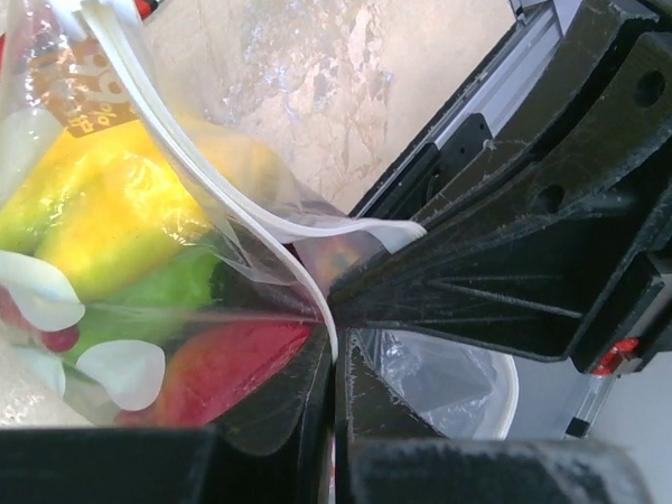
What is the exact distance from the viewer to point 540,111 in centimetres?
13.2

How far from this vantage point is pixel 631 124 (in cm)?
10.5

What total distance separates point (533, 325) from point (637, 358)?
32mm

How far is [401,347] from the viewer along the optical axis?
0.19 m

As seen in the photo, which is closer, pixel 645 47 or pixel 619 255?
pixel 645 47

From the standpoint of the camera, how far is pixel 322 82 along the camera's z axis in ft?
1.26

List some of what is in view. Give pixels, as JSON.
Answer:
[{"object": "zipper", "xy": [182, 149]}]

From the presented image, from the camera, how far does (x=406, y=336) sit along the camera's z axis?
19.2 cm

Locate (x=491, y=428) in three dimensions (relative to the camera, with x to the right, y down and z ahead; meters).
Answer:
(0.062, 0.071, 0.189)

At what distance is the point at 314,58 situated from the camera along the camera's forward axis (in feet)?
1.24

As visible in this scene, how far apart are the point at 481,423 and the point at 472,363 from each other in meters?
0.02

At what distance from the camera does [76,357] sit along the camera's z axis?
178mm

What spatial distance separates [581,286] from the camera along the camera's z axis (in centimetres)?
14.4

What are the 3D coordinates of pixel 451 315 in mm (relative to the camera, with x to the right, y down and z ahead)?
(39, 21, 161)

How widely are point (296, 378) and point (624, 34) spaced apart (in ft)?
0.36

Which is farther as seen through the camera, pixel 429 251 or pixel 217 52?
pixel 217 52

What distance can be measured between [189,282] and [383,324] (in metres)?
0.07

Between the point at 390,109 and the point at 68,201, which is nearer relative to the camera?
the point at 68,201
